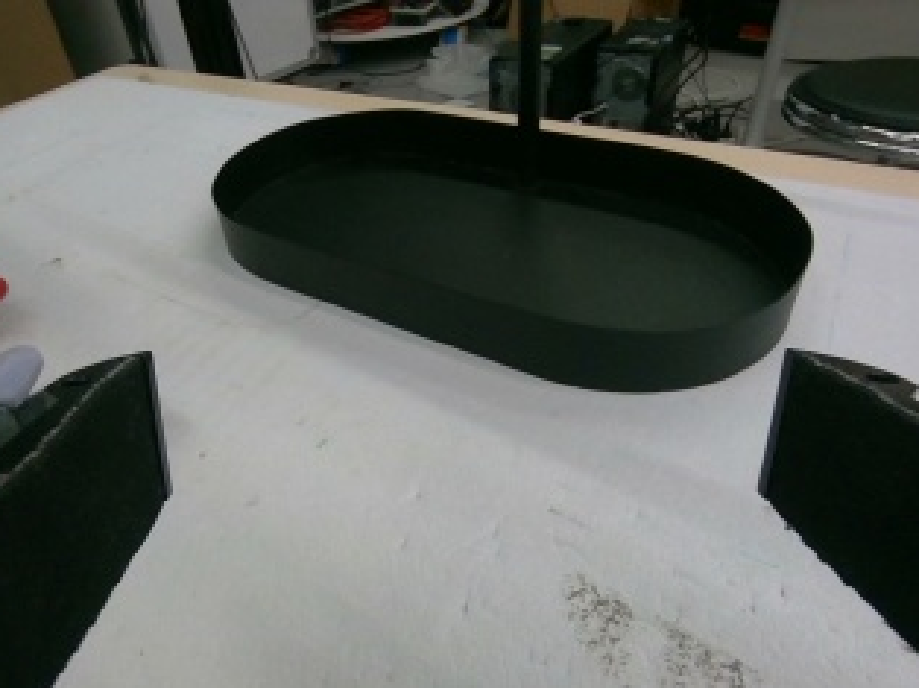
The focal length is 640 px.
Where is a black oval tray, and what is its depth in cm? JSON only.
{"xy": [595, 259], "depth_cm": 30.4}
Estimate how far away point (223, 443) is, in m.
0.23
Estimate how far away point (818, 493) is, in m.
0.08
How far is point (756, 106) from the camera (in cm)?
156.6
